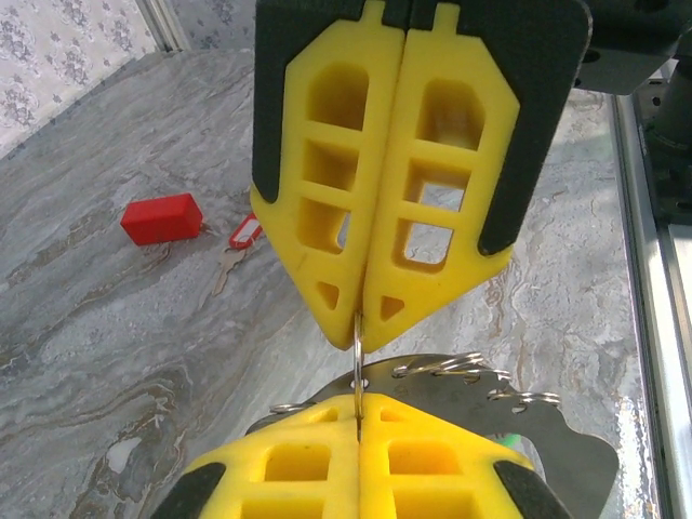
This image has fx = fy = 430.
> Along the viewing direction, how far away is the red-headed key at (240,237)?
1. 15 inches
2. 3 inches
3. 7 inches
1
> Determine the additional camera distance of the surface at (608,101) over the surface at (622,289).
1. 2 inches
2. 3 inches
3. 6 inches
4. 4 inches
3
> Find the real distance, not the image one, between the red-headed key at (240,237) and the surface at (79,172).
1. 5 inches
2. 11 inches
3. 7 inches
2
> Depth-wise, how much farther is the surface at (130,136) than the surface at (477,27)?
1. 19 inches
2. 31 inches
1
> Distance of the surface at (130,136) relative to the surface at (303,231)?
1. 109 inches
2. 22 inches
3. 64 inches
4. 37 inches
2
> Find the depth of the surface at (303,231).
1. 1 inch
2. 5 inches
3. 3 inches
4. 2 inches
3
